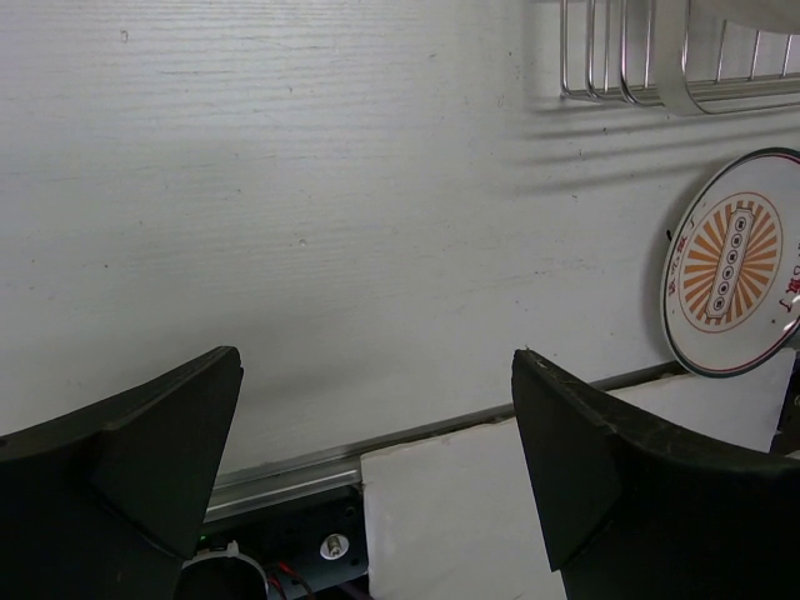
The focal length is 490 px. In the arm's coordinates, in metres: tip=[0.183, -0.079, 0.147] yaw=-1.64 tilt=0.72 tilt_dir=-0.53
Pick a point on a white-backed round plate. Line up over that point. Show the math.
White-backed round plate: pixel (731, 269)
Where the gripper would land: (291, 277)
Offset right in the picture ≈ 0.343 m
Offset up in the picture ≈ -0.015 m
Picture right, in the arm's axes = (cos(yaw), sin(yaw)) = (cos(-1.64), sin(-1.64)) = (-0.069, -0.998)
Picture up, in the arm's axes = (-sin(yaw), cos(yaw)) = (0.998, -0.069)
Move = offset right * picture right + offset up * picture up = 0.343 * (-0.069, -0.998) + (-0.015) * (0.998, -0.069) = (-0.039, -0.341) m
Goal = tip + move = (0.183, -0.079) + (-0.039, -0.341) = (0.144, -0.420) m
Length of the move = sqrt((-0.039)^2 + (-0.341)^2) = 0.343 m
Lined up already (within 0.02 m)? 0.343 >= 0.02, so no
